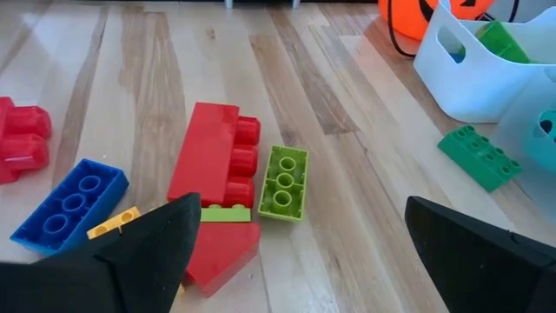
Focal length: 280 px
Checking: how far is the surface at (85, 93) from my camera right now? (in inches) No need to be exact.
11 inches.
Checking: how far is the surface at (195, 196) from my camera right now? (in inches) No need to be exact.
4 inches.
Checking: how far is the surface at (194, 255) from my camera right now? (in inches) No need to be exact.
7 inches.
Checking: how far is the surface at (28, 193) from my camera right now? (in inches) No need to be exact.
8 inches.
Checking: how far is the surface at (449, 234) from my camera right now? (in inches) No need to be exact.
3 inches.
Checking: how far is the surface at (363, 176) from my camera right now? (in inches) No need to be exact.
10 inches.
